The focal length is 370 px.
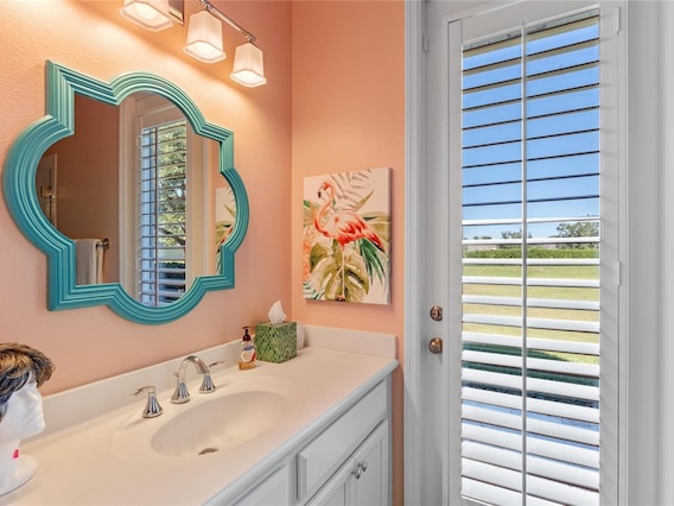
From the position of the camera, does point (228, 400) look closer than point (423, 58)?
Yes

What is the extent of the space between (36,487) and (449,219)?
53.5 inches

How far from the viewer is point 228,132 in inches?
53.6

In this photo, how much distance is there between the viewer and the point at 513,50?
131cm

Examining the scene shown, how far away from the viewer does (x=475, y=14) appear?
1.38 meters

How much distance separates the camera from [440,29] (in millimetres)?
1444

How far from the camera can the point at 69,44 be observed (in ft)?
3.02

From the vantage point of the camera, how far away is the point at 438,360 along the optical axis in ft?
4.81

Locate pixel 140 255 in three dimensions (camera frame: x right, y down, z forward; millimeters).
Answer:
(-596, 9, 1104)

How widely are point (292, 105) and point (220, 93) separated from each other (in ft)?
1.45

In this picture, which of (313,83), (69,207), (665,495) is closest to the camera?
(69,207)

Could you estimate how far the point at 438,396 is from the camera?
1.46m

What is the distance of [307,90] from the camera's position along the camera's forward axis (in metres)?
1.68

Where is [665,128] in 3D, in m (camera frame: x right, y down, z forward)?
(0.98, -0.37, 1.10)

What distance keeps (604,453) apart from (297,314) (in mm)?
1222

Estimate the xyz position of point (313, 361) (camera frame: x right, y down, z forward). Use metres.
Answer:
(-0.09, 0.43, 1.43)

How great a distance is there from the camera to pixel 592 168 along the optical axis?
1.19m

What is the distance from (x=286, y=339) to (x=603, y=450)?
1122 mm

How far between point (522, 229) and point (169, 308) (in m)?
1.21

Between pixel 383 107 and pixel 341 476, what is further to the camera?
pixel 383 107

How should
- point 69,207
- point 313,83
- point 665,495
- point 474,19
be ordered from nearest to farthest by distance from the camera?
point 69,207 < point 665,495 < point 474,19 < point 313,83

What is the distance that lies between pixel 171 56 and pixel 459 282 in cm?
127

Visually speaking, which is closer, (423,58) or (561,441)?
(561,441)
